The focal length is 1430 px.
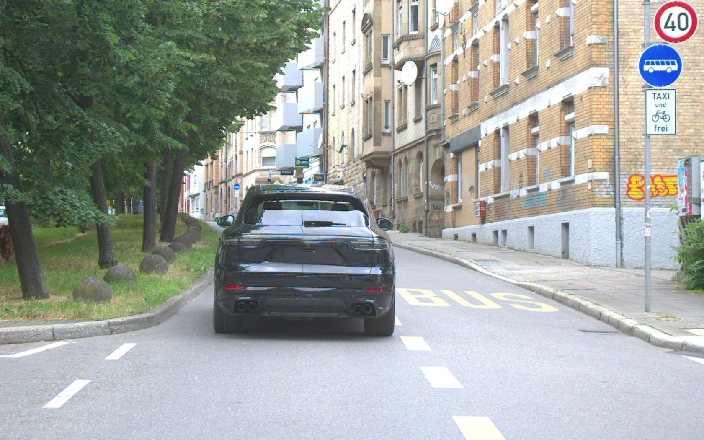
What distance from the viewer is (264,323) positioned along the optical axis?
15.0m

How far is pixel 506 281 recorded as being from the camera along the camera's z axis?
1138 inches

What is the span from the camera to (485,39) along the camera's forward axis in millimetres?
47868

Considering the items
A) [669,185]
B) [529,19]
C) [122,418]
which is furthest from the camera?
[529,19]

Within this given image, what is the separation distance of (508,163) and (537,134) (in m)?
4.08

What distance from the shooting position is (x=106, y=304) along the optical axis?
632 inches

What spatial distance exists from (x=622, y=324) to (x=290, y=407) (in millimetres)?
9810

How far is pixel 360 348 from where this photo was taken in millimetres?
14618

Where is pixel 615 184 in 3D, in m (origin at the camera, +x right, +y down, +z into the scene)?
(6.10, -0.82, 33.27)

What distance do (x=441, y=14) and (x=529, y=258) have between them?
23.0 m

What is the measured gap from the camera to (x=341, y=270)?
1460 cm

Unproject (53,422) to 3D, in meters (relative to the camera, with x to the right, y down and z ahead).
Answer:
(-1.99, 1.33, 9.53)

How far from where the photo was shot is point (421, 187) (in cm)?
6250

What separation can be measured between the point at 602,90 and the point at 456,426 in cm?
2489

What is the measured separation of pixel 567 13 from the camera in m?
36.8

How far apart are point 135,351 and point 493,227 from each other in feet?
108

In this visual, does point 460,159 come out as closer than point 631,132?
No

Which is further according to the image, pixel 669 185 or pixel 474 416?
pixel 669 185

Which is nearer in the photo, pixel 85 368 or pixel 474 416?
pixel 474 416

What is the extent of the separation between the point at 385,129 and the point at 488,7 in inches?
756

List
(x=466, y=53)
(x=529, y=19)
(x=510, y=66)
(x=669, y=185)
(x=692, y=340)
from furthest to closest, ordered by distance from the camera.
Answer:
(x=466, y=53)
(x=510, y=66)
(x=529, y=19)
(x=669, y=185)
(x=692, y=340)

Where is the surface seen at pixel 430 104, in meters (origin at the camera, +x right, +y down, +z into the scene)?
(3.28, -4.74, 59.61)

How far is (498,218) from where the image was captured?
45.7m
